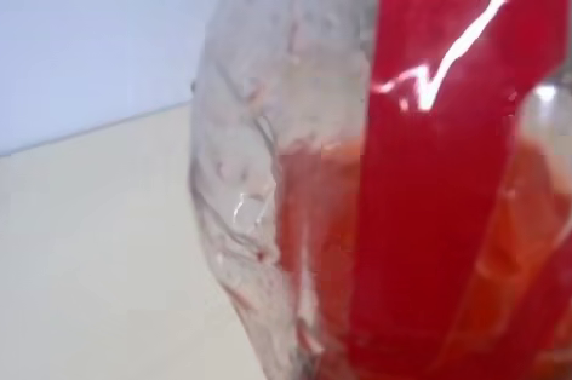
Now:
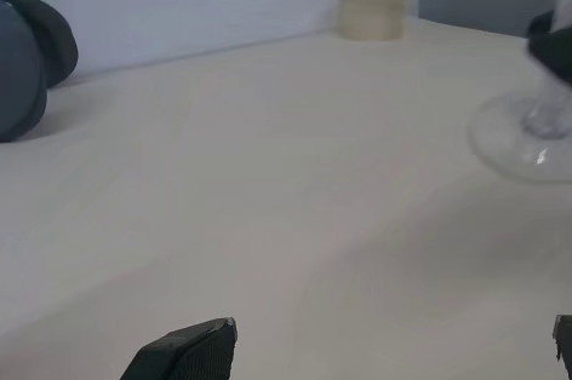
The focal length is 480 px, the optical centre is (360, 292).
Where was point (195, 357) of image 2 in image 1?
on the gripper
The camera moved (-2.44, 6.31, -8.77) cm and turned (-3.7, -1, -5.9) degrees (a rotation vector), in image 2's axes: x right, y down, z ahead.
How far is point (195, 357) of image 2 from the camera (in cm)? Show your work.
Match in image 1: it moves with the camera, so can't triangulate
Estimated depth ≈ 8.0 cm
